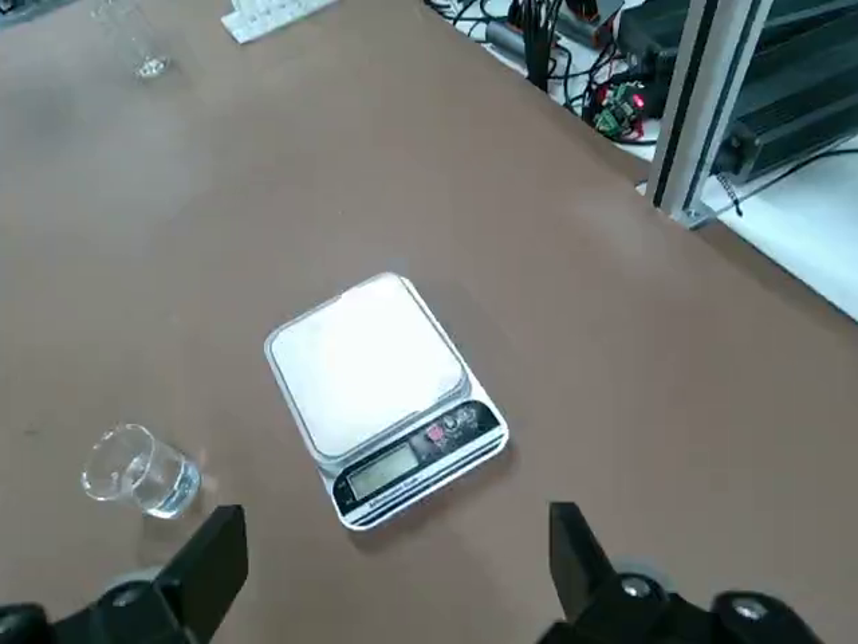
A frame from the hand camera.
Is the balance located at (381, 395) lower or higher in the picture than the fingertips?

higher

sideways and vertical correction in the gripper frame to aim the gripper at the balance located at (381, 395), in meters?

left by 0.033 meters, down by 0.034 meters

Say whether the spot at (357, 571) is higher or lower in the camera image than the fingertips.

lower

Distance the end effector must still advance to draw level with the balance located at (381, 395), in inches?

10.4 inches

